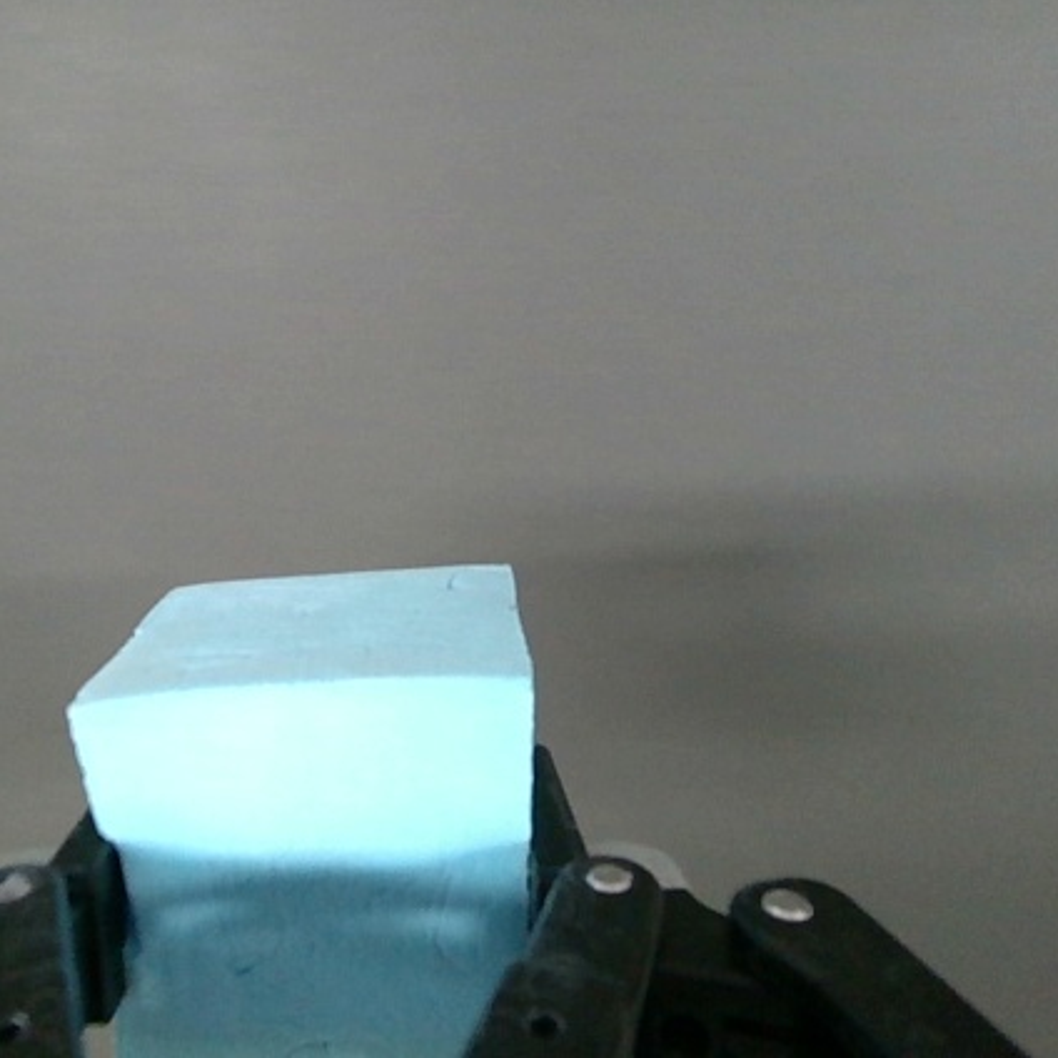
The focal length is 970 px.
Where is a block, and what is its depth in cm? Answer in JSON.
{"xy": [303, 747], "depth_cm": 12.7}
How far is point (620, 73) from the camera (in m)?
0.36
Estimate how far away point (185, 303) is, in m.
0.38
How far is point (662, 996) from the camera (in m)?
0.10
